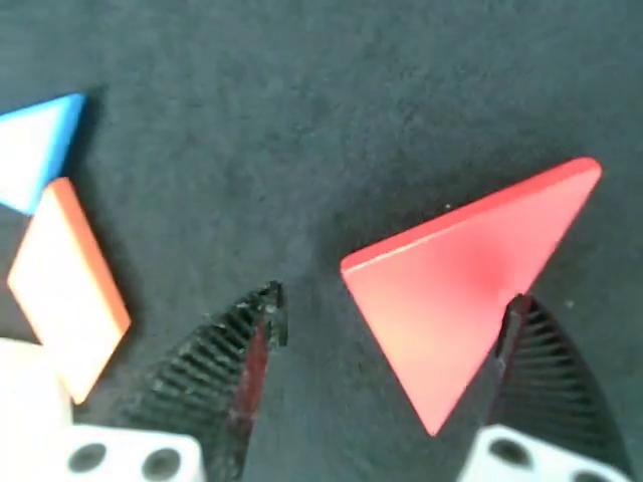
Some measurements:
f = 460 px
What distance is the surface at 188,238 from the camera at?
0.130 m
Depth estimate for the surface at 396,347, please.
0.138 m
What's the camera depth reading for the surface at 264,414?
0.160 m
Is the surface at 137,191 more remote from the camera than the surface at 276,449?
no
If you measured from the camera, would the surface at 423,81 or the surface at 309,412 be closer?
the surface at 423,81
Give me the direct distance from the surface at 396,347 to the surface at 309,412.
0.043 m
